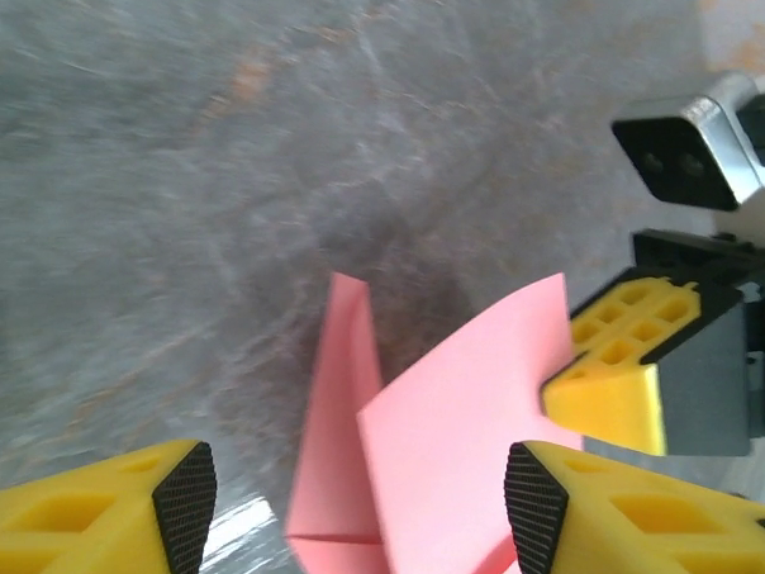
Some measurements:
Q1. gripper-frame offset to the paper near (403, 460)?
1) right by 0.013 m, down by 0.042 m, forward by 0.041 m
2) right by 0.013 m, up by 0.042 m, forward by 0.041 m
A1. 1) right by 0.013 m, down by 0.042 m, forward by 0.041 m

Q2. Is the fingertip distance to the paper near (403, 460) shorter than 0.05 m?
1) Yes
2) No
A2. 2) No

